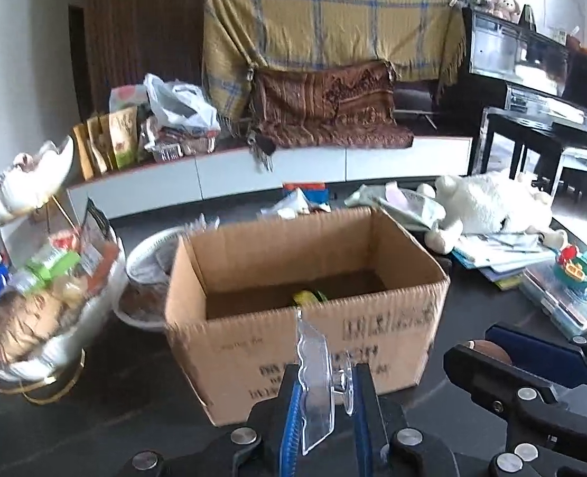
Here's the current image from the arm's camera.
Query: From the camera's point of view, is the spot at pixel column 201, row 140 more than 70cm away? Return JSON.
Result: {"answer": true}
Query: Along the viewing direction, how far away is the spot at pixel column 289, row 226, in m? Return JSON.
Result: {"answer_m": 0.358}
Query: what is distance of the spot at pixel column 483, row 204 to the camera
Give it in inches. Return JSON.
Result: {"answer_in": 19.4}
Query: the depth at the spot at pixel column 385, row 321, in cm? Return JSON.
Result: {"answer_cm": 25.0}
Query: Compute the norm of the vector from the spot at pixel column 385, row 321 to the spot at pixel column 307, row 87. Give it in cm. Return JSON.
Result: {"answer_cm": 142.4}
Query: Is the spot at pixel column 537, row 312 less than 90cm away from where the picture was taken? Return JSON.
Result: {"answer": true}
